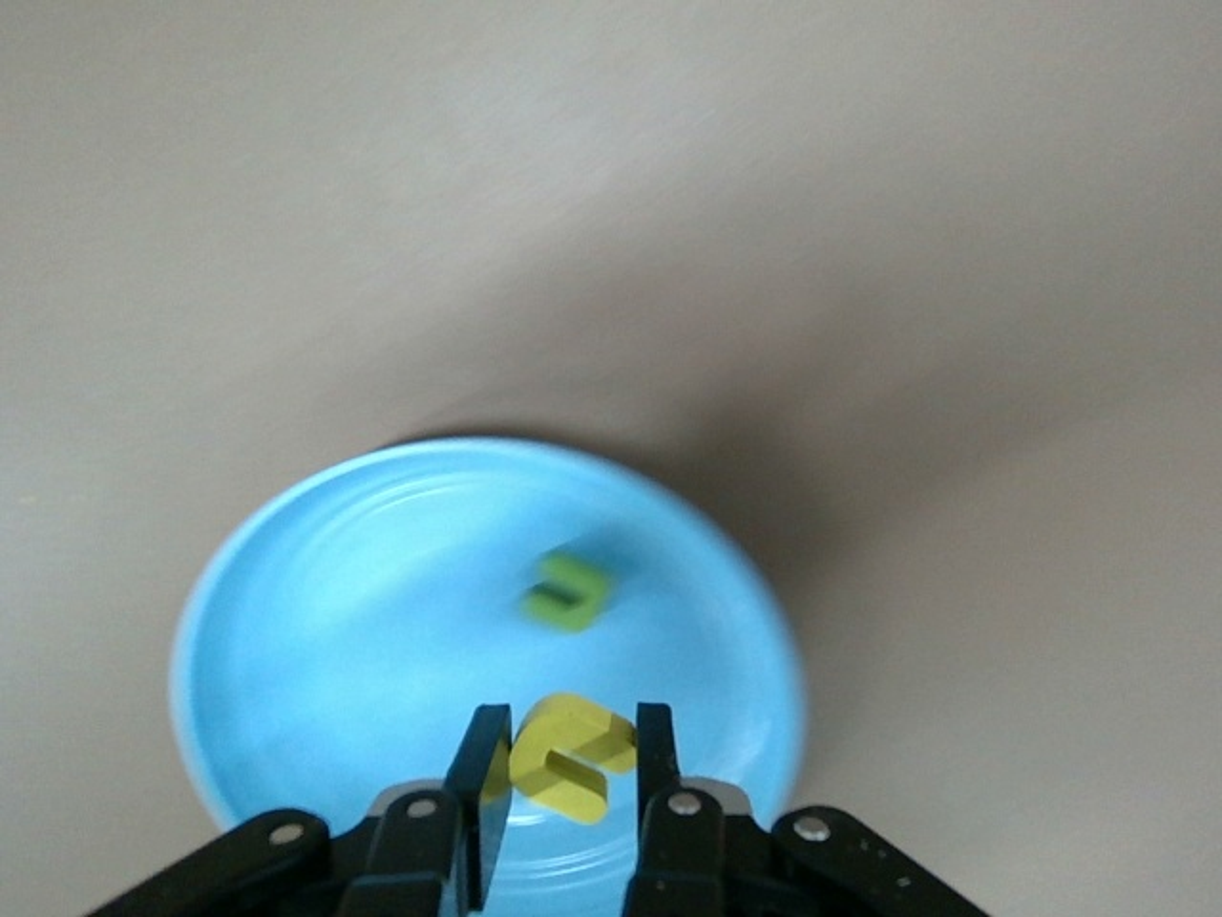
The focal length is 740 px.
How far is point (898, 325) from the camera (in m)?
0.220
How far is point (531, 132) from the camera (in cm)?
20.3
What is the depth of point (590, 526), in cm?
22.8
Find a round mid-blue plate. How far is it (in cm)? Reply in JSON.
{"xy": [354, 621], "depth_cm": 24.3}
